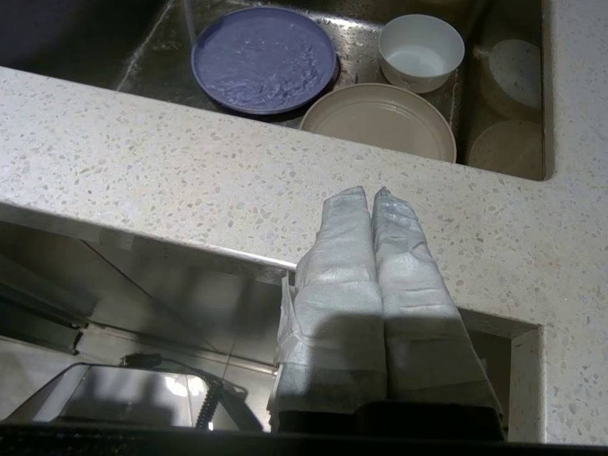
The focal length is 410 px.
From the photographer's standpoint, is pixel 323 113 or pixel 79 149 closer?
pixel 79 149

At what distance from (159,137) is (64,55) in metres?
0.31

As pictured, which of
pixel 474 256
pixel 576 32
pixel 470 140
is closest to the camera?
pixel 474 256

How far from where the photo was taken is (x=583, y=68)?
30.3 centimetres

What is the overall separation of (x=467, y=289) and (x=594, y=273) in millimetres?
79

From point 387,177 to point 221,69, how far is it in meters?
0.40

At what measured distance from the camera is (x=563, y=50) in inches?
12.26

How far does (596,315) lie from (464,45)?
1.603 feet

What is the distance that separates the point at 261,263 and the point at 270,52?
43.9cm

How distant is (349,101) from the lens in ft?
1.79

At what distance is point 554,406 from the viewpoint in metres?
0.20

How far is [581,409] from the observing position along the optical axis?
0.20 metres

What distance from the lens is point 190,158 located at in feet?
0.87

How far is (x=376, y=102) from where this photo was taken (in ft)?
1.79

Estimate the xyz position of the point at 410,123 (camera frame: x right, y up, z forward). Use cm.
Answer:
(14.3, 13.9, 53.6)

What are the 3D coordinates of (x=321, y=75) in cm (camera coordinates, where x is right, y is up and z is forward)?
(2.5, 21.2, 56.7)

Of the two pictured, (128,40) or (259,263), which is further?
(128,40)

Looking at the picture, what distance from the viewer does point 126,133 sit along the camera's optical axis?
0.28 m

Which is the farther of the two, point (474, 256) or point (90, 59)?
point (90, 59)

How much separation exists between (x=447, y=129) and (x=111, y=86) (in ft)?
1.48

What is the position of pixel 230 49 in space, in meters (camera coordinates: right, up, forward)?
(-0.104, 0.254, 0.584)

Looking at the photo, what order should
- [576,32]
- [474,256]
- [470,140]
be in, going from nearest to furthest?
[474,256], [576,32], [470,140]

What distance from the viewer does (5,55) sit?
0.41m
